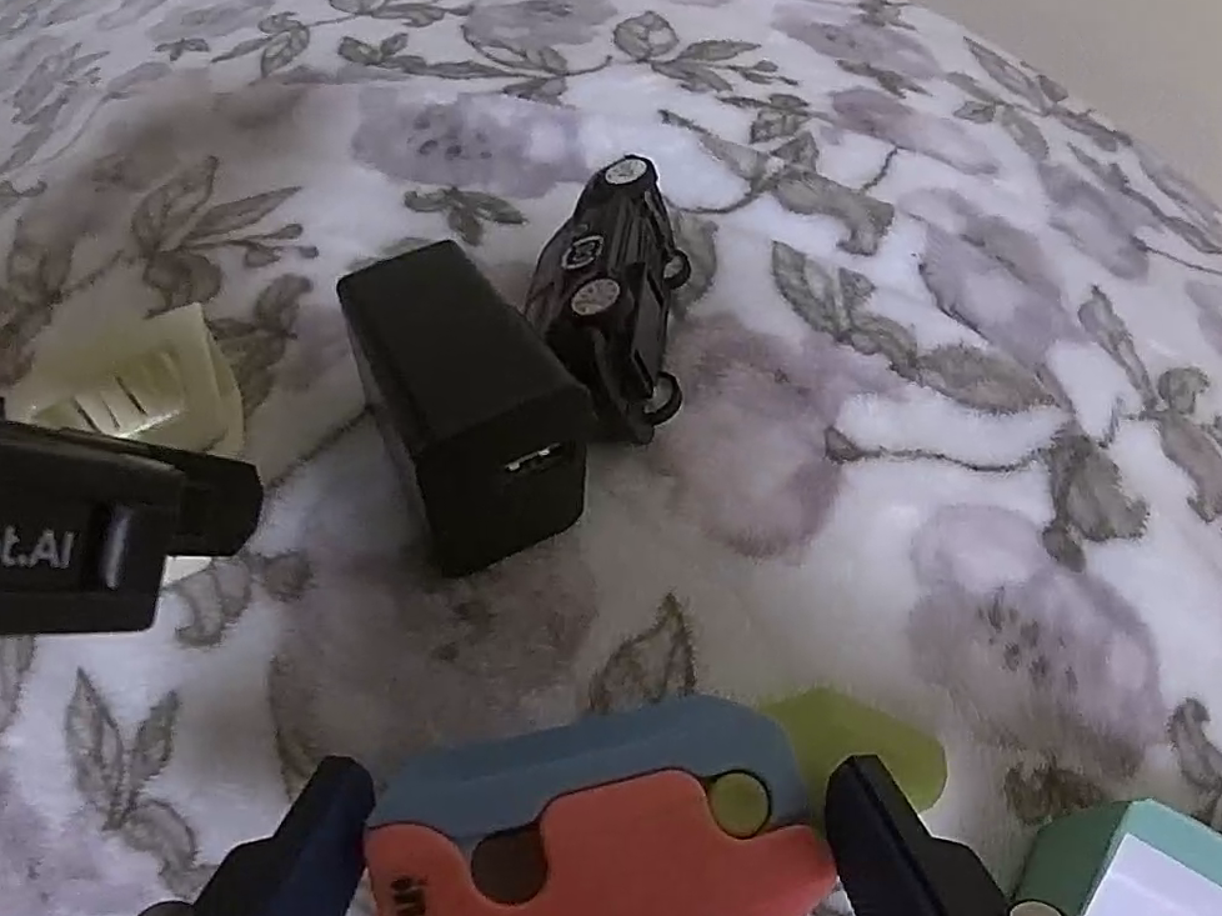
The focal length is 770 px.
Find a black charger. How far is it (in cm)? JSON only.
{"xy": [484, 423], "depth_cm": 11.4}
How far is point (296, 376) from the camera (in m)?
0.166
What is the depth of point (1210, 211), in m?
0.237
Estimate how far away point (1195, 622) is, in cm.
14.7
